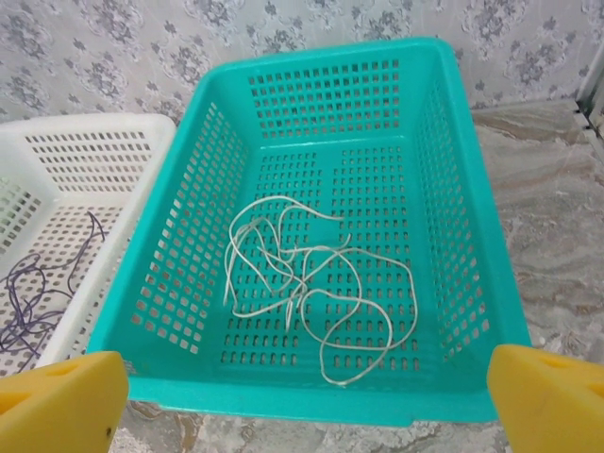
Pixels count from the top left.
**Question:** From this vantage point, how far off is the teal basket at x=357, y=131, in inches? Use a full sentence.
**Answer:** In this image, the depth of the teal basket at x=357, y=131 is roughly 17.3in.

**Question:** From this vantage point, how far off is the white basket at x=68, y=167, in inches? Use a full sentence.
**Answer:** In this image, the depth of the white basket at x=68, y=167 is roughly 17.5in.

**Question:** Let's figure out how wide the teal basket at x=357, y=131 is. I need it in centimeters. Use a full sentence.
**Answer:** Measured across, the teal basket at x=357, y=131 comes to 26.0cm.

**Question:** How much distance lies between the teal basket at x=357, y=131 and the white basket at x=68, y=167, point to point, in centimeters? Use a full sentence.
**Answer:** The teal basket at x=357, y=131 and the white basket at x=68, y=167 are 35.3cm apart.

